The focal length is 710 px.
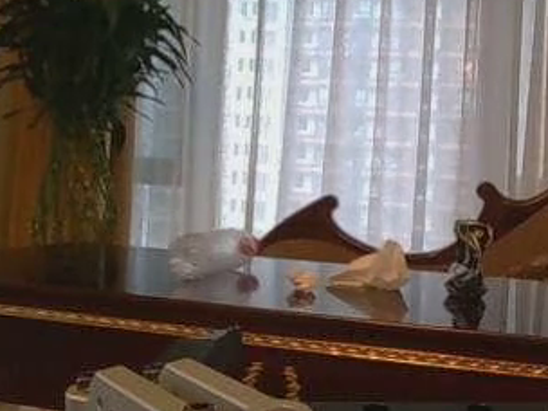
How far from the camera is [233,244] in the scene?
1032 mm

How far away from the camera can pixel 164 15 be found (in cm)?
270.7

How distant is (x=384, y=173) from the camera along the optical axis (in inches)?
118.82

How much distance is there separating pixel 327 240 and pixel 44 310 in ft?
5.436

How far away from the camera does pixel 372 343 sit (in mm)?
744

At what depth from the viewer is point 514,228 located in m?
2.253

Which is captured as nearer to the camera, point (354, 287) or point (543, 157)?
point (354, 287)

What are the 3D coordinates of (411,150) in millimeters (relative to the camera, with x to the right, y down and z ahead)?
(594, -237, 2975)

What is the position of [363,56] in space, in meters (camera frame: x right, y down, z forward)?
(0.392, -0.651, 3.041)

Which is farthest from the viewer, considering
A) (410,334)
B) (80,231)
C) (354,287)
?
(80,231)

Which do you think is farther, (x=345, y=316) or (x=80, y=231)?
(x=80, y=231)

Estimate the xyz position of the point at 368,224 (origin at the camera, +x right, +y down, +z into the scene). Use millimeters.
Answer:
(415, 81, 3044)

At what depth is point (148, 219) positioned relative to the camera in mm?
3437

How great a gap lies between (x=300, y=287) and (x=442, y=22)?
2.294m

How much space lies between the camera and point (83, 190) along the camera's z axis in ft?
8.875

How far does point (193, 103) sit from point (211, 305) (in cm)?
260.5

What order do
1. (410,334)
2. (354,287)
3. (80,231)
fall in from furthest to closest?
(80,231) → (354,287) → (410,334)

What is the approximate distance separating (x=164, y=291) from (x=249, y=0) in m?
2.576

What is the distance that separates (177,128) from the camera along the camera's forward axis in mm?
3371

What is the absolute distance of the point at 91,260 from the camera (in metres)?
1.126

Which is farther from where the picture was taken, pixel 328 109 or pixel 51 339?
pixel 328 109

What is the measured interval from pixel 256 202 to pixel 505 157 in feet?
3.665

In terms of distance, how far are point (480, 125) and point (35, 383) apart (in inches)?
92.27
